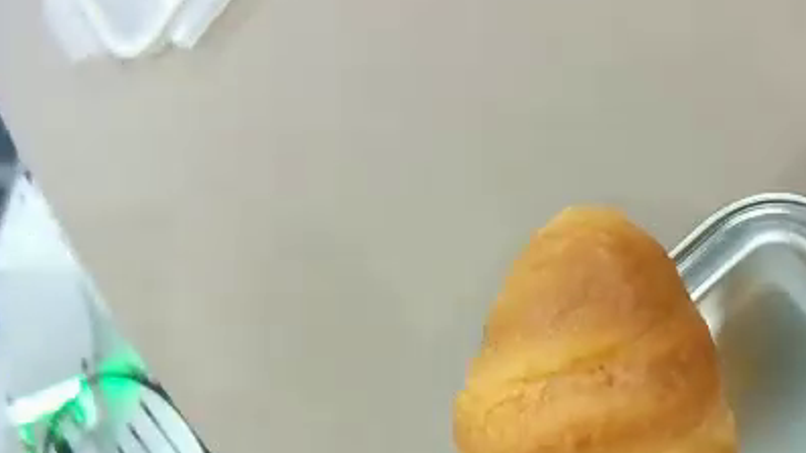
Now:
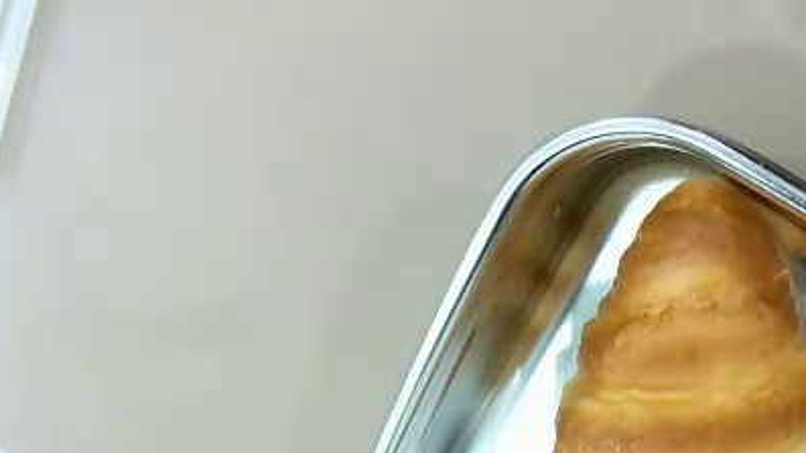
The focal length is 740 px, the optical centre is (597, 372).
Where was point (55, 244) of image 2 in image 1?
[243, 128]
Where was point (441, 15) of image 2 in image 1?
[661, 71]
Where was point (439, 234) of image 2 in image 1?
hidden
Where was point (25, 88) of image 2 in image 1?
out of view
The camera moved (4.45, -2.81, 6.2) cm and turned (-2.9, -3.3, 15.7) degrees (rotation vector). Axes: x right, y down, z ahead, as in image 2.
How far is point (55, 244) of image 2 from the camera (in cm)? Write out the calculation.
Match in image 1: (243, 128)
Lens distortion: too large to triangulate
Depth by eye ~ 22.5 cm
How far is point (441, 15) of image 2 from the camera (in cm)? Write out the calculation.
Match in image 1: (661, 71)
Lens distortion: too large to triangulate
Depth by eye ~ 17.0 cm
